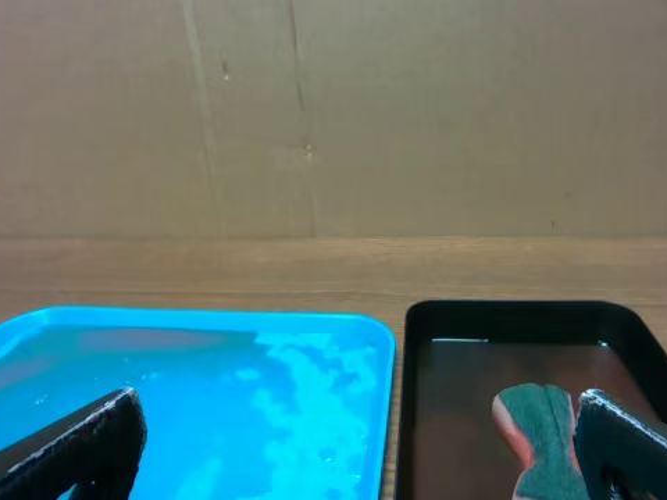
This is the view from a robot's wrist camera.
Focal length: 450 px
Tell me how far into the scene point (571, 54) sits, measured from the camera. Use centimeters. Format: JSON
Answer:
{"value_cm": 51.2}
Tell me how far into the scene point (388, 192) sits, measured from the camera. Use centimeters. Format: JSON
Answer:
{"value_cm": 62.5}
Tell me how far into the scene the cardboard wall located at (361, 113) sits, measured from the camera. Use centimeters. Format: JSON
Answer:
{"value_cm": 58.8}
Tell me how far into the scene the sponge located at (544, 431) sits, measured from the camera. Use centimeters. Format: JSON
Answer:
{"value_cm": 28.1}
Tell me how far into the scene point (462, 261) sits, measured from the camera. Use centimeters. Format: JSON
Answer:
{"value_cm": 56.1}
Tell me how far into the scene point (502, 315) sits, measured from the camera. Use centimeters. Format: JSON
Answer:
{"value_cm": 39.1}
